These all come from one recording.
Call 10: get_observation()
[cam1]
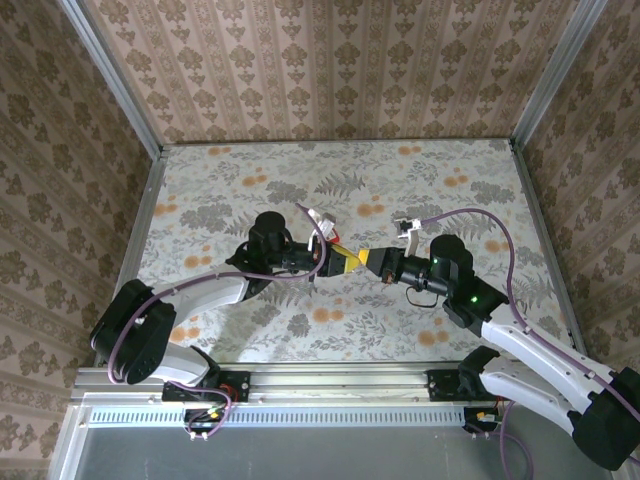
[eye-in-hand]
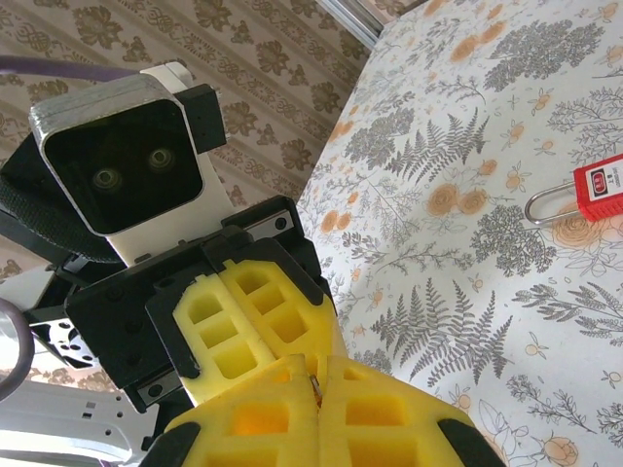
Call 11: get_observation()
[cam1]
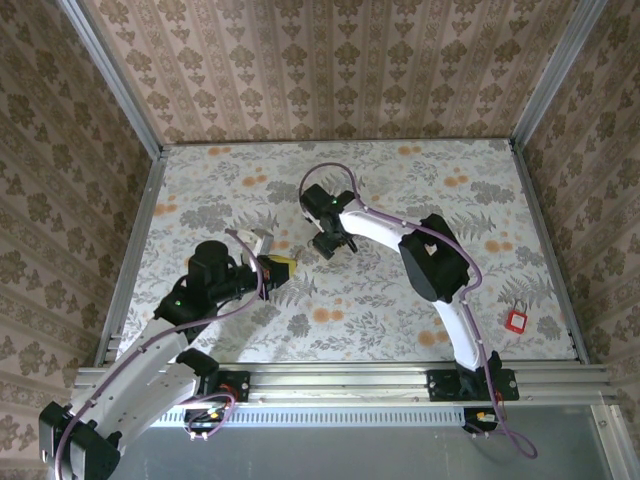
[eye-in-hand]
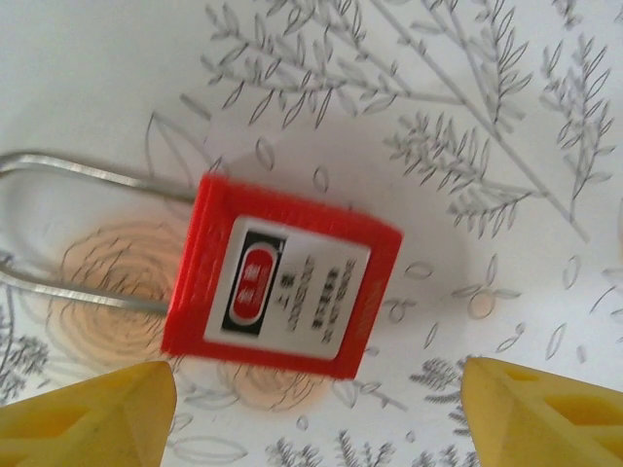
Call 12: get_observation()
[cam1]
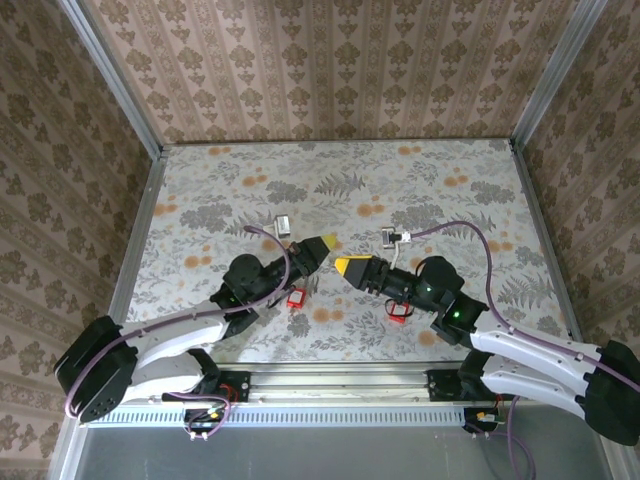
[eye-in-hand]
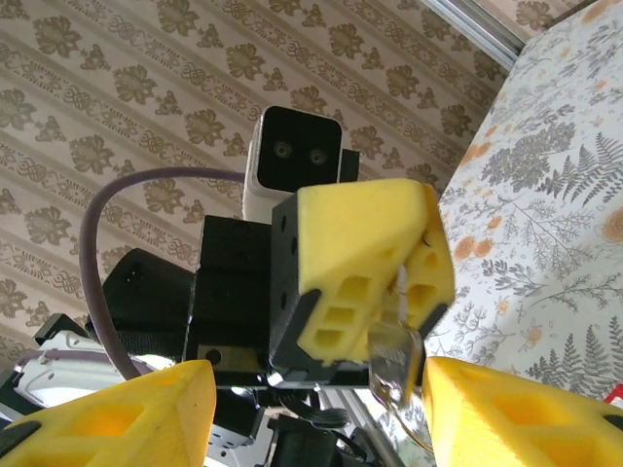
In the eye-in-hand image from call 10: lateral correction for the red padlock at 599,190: 20 centimeters right
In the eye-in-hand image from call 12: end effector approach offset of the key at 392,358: 1 centimeter
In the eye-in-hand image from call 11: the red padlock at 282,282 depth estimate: 8 centimeters
